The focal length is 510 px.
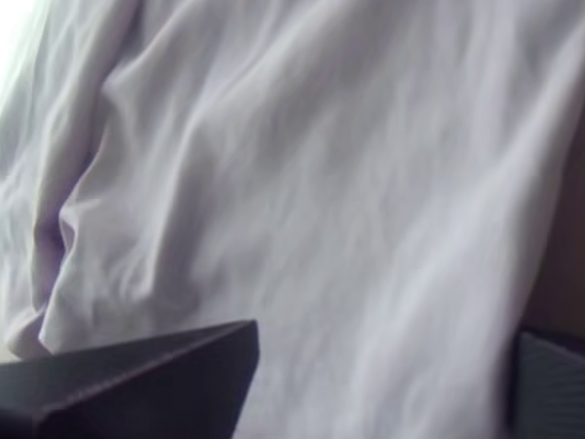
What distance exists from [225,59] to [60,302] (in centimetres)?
13.2

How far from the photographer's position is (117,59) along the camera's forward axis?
255mm

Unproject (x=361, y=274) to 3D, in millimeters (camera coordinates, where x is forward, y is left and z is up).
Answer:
(140, -19, -15)

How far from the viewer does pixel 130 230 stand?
0.701 feet

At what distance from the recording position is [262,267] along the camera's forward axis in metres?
0.165

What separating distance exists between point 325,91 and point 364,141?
0.024 metres

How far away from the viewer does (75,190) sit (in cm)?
24.3

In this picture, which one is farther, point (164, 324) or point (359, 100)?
point (164, 324)

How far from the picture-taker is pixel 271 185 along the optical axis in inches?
6.60

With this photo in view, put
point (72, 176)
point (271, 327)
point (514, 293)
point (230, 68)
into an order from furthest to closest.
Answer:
point (72, 176) > point (230, 68) > point (271, 327) > point (514, 293)

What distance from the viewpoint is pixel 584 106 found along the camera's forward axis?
104 millimetres

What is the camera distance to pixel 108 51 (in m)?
0.251

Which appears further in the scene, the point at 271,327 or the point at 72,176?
the point at 72,176

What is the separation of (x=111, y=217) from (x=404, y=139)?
14.4cm

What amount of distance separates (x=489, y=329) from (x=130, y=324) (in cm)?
15.2

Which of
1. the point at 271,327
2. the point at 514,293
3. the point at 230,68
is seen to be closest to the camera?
the point at 514,293

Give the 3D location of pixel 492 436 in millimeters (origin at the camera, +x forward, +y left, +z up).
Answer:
(94, -41, -47)

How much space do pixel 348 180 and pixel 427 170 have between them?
0.084ft

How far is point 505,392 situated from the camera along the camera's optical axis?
9.4 centimetres

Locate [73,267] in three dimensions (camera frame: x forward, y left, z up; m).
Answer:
(0.215, 0.101, -0.022)

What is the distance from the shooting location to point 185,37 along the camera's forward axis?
21.5cm

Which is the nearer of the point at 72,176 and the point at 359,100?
the point at 359,100

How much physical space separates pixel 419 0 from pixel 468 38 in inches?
0.89
